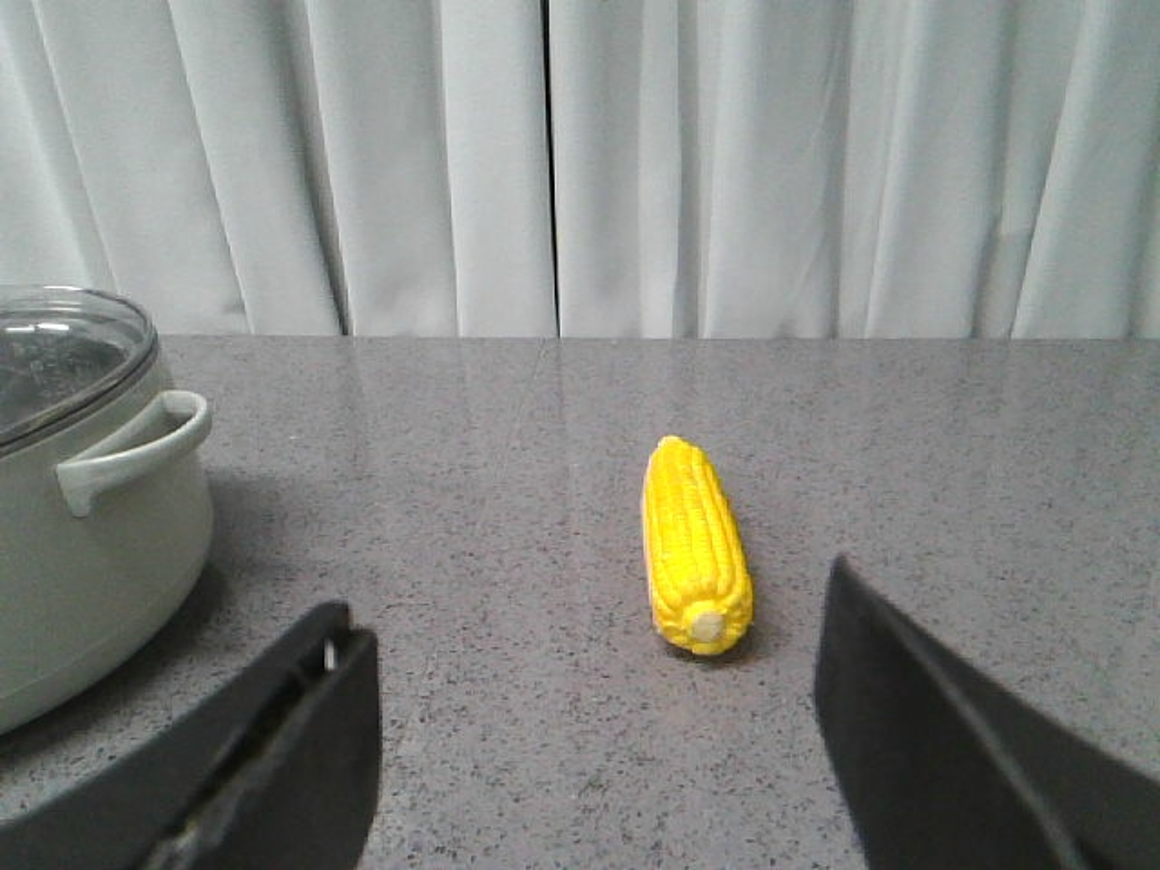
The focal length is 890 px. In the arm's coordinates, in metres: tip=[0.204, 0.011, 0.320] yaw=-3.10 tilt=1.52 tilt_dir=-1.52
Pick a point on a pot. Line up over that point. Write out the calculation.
Pot: pixel (106, 512)
Going straight down, the gripper lands: below the image
Error right in the image ~ -0.210 m
Error up in the image ~ 0.234 m
Image right, in the arm's axes = (cos(yaw), sin(yaw)) = (cos(-3.10), sin(-3.10)) = (-0.999, -0.042)
Image up, in the arm's axes = (-sin(yaw), cos(yaw)) = (0.042, -0.999)
Move = error right * image right + error up * image up = -0.210 * (-0.999, -0.042) + 0.234 * (0.042, -0.999) = (0.220, -0.225) m
Target = tip + move = (0.204, 0.011) + (0.220, -0.225) = (0.424, -0.214) m
Distance to move = sqrt(0.220**2 + (-0.225)**2) = 0.315 m
Lined up already (within 0.02 m)? 0.315 >= 0.02, so no
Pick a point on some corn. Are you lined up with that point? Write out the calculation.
Corn: pixel (695, 560)
Going straight down, the gripper lands: below the image
Error right in the image ~ 0.038 m
Error up in the image ~ 0.256 m
Image right, in the arm's axes = (cos(yaw), sin(yaw)) = (cos(-3.10), sin(-3.10)) = (-0.999, -0.042)
Image up, in the arm's axes = (-sin(yaw), cos(yaw)) = (0.042, -0.999)
Move = error right * image right + error up * image up = 0.038 * (-0.999, -0.042) + 0.256 * (0.042, -0.999) = (-0.027, -0.257) m
Target = tip + move = (0.204, 0.011) + (-0.027, -0.257) = (0.177, -0.246) m
Distance to move = sqrt((-0.027)**2 + (-0.257)**2) = 0.258 m
Lined up (within 0.02 m)? 0.258 >= 0.02, so no
